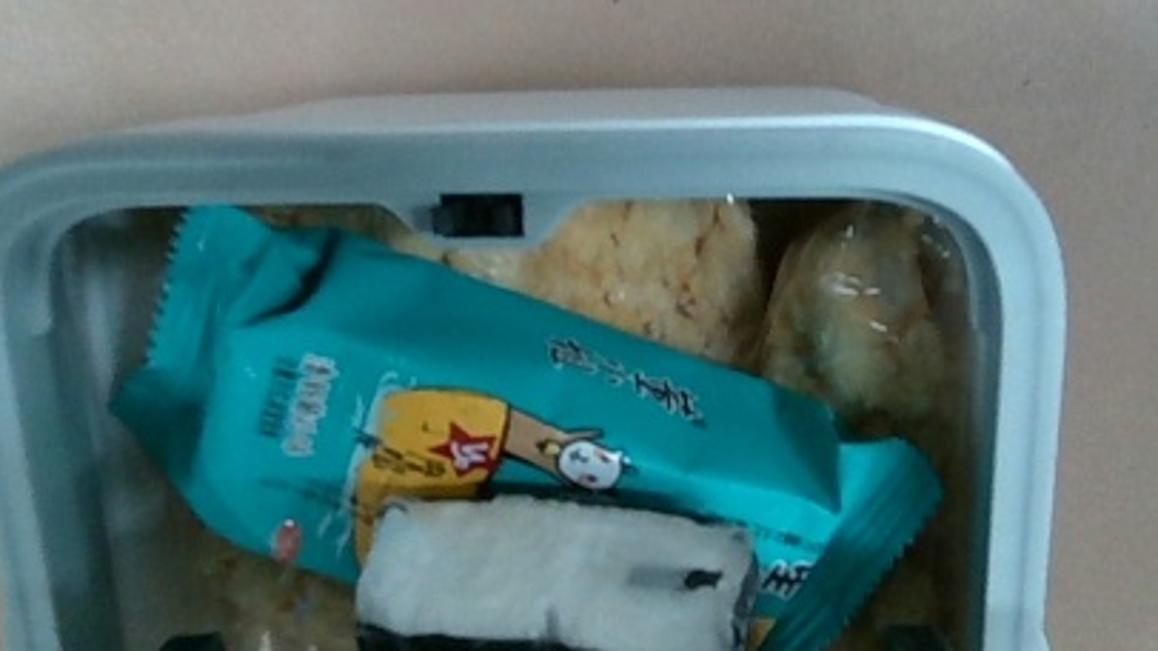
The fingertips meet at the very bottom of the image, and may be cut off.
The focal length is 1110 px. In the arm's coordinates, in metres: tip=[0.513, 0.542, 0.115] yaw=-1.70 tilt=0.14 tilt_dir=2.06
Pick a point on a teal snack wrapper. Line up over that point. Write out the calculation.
Teal snack wrapper: at (329, 378)
Where the gripper would land: (559, 649)
Error right in the picture ~ -0.031 m
Error up in the picture ~ 0.042 m
Picture right, in the arm's axes = (cos(yaw), sin(yaw)) = (cos(-1.70), sin(-1.70)) = (-0.129, -0.992)
Picture up, in the arm's axes = (-sin(yaw), cos(yaw)) = (0.992, -0.129)
Move = error right * picture right + error up * picture up = -0.031 * (-0.129, -0.992) + 0.042 * (0.992, -0.129) = (0.046, 0.025) m
Goal = tip + move = (0.513, 0.542) + (0.046, 0.025) = (0.559, 0.567) m
Distance to move = sqrt(0.046**2 + 0.025**2) = 0.052 m
Already lined up (within 0.02 m)? 0.052 >= 0.02, so no
